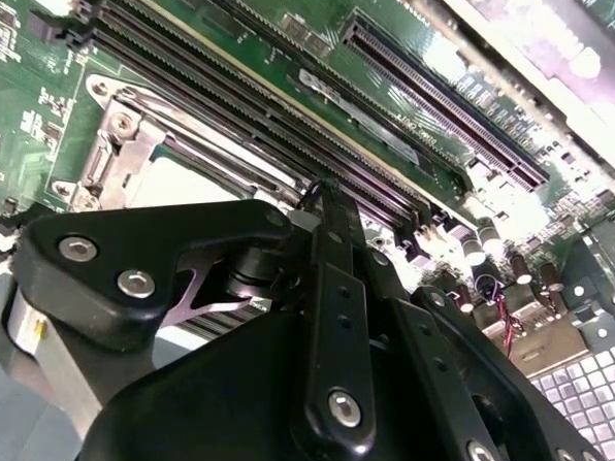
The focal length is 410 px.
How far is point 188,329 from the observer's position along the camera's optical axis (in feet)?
0.769

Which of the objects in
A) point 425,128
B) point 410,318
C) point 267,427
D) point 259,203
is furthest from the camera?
point 425,128

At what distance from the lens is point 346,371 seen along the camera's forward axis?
2.81 inches

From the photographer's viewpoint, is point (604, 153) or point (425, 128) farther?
point (425, 128)

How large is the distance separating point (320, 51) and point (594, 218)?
0.132m

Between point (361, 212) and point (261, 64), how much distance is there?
78 mm

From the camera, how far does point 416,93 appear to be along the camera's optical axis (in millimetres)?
128

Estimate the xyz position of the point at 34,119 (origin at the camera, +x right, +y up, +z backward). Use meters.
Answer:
(-0.105, 0.043, -0.154)

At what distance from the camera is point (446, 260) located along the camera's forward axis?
0.622 feet

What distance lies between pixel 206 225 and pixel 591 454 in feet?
0.320

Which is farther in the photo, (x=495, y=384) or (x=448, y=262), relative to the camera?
(x=448, y=262)

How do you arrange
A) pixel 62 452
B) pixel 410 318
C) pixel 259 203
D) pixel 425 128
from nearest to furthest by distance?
pixel 410 318 → pixel 259 203 → pixel 425 128 → pixel 62 452

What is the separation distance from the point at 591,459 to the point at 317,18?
0.132 m

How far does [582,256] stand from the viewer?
17.6 centimetres

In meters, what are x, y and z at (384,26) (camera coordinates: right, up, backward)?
(0.024, 0.063, -0.125)

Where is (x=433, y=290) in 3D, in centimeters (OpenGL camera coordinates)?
(3.9, -1.8, -12.5)

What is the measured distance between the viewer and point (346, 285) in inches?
3.81

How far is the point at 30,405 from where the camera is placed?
0.176m

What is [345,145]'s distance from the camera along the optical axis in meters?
0.154

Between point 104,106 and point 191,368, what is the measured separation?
118 millimetres

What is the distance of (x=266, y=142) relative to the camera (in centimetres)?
15.2

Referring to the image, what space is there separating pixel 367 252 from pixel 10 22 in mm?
137

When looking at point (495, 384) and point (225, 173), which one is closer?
point (495, 384)
